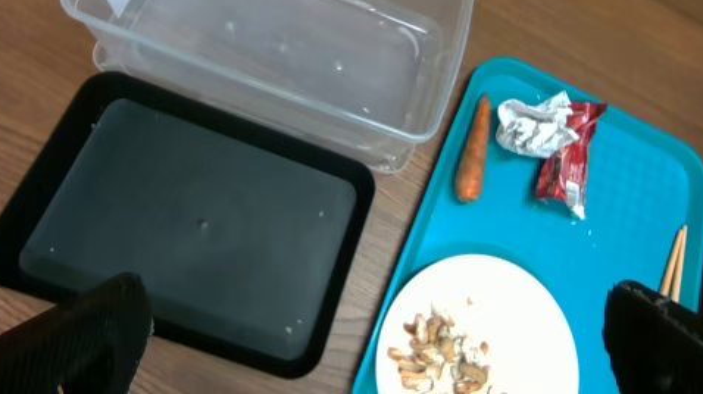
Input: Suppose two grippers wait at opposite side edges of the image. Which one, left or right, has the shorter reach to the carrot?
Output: right
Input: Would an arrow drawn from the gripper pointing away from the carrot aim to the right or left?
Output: left
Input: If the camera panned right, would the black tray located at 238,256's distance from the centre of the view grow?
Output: yes
